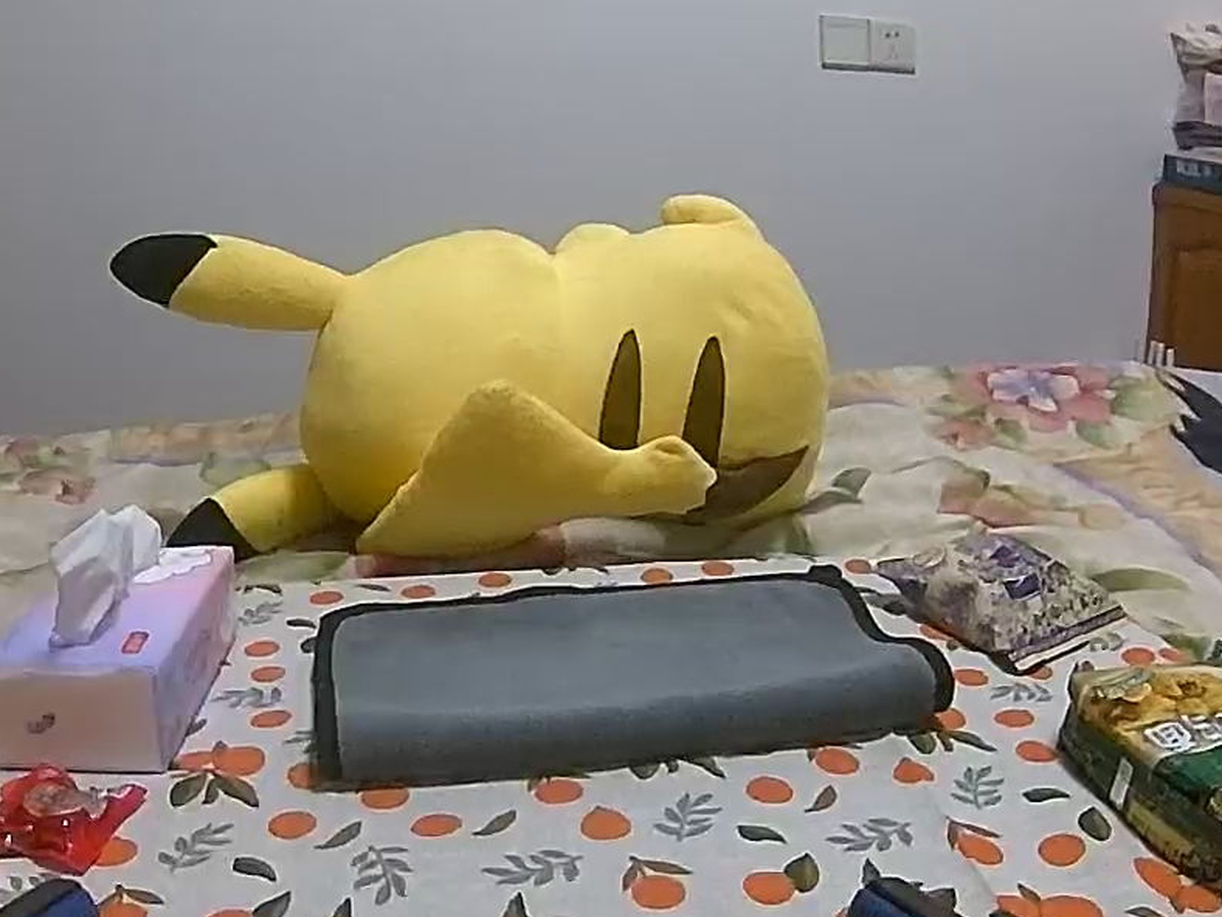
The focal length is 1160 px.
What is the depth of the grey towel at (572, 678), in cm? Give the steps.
Real size ~ 30.2 cm
Edge pixels: (312, 704), (932, 644)
Apparent size = sqrt((932 - 312)**2 + (704 - 644)**2) = 623 px
Depth = focal length * real size / apparent size = 1160 * 30.2 / 623 = 56.2 cm
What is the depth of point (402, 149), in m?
1.71
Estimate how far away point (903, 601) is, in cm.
67.1
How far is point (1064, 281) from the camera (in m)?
1.83
